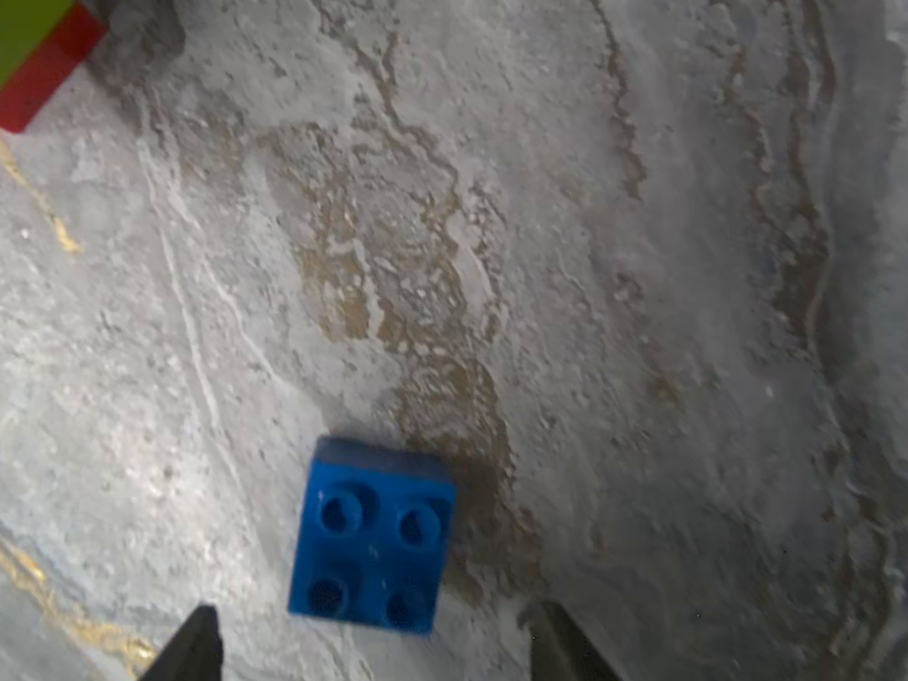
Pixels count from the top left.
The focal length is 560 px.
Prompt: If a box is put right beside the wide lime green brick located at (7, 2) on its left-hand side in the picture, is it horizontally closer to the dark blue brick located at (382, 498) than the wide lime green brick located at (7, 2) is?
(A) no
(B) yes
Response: (A)

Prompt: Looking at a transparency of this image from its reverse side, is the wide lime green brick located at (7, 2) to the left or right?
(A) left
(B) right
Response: (B)

